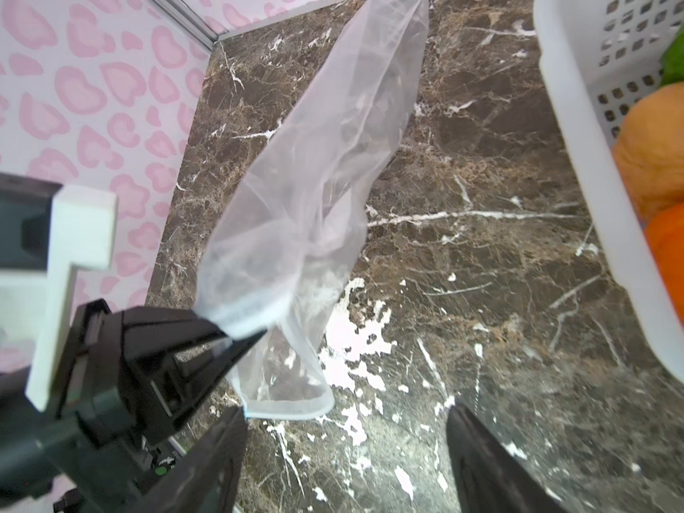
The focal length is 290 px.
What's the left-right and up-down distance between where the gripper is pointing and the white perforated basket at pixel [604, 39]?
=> right by 8.2 in / up by 5.1 in
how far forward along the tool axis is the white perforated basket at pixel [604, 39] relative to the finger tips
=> 8.3 in
